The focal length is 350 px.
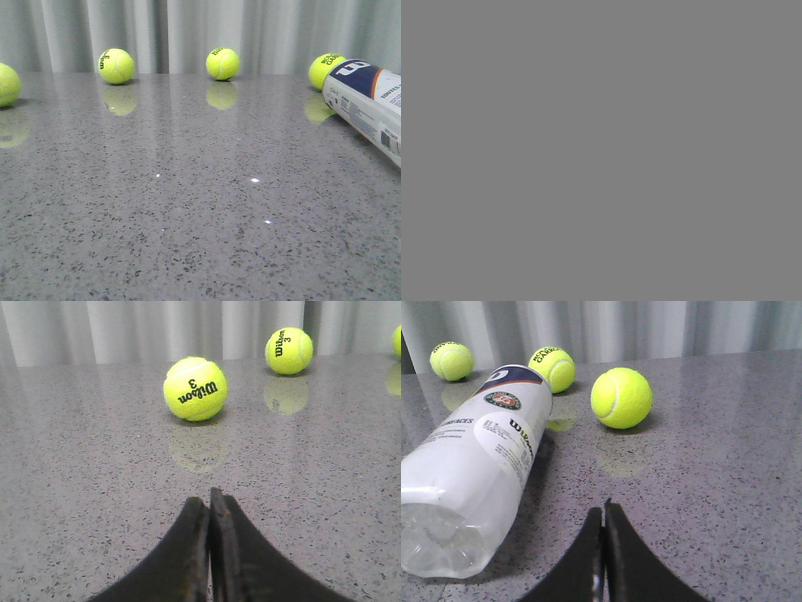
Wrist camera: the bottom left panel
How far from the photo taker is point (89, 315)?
2.021 ft

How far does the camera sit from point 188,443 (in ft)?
1.126

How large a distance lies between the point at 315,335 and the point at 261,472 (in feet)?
1.488

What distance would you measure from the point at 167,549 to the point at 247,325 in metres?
0.608

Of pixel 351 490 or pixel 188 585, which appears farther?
pixel 351 490

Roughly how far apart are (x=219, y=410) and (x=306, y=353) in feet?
0.648

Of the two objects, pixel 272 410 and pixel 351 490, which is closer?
pixel 351 490

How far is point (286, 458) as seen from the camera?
307 millimetres

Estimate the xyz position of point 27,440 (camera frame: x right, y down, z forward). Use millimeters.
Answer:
(-177, -11, 368)

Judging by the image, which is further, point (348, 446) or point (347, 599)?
point (348, 446)

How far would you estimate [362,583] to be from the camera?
18.7 centimetres

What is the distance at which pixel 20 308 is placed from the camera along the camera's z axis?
0.606 m

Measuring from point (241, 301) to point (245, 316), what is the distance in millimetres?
26

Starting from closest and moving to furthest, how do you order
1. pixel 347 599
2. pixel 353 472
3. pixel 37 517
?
pixel 347 599, pixel 37 517, pixel 353 472

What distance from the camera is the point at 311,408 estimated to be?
0.408m

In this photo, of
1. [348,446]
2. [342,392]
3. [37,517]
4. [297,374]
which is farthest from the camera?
[297,374]

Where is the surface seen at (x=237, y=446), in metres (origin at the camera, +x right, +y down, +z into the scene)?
(0.035, -0.004, 0.331)

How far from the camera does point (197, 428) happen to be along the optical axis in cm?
37.3

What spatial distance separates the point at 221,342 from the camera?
0.646 metres

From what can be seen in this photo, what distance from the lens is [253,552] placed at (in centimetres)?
8.2

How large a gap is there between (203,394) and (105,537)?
0.593ft

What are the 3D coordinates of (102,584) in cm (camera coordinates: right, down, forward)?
(-5.3, 7.2, 19.7)

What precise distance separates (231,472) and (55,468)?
153mm
